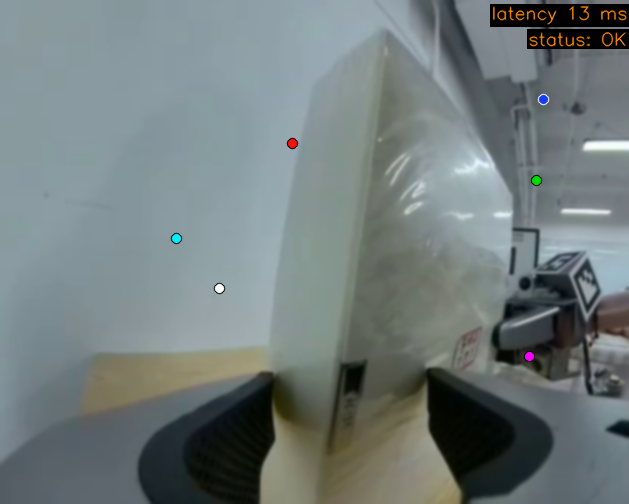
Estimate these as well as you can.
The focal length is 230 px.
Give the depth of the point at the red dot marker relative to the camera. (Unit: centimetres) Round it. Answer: 52 cm
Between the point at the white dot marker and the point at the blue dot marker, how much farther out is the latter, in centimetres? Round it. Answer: 116 cm
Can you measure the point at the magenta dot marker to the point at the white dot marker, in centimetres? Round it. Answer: 52 cm
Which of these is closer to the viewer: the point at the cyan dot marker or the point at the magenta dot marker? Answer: The point at the magenta dot marker
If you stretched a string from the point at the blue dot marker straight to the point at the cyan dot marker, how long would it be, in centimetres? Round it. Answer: 369 cm
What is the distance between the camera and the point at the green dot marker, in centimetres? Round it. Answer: 236 cm
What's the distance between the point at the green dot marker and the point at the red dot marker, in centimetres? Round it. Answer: 387 cm
